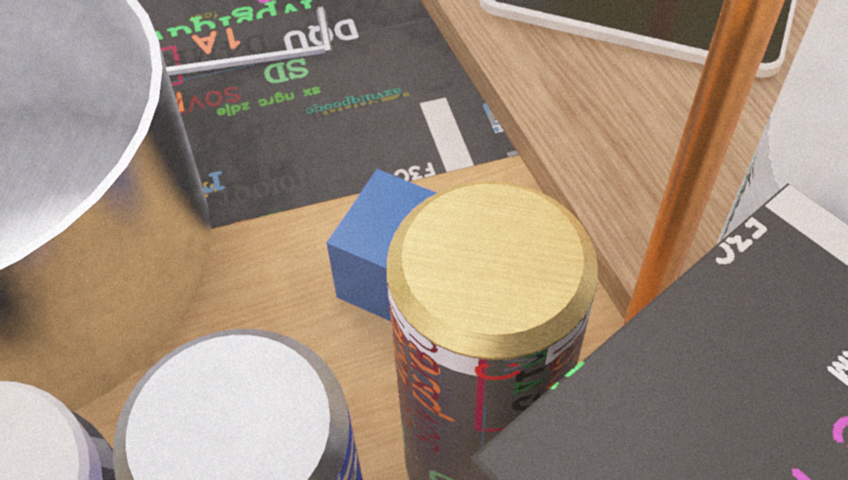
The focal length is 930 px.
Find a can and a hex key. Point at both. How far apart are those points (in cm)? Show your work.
Can: at (482, 316), depth ≈ 22.0 cm
Hex key: at (263, 57), depth ≈ 45.6 cm
Difference across the image ≈ 14.2 cm
Depth difference = 45.6 - 22.0 = 23.6 cm
Distance = √(difference across the image² + depth difference²) = √(14.2² + 23.6²) = 27.5 cm
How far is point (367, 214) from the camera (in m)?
0.355
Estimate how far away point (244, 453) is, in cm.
20.1
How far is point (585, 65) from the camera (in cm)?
42.9
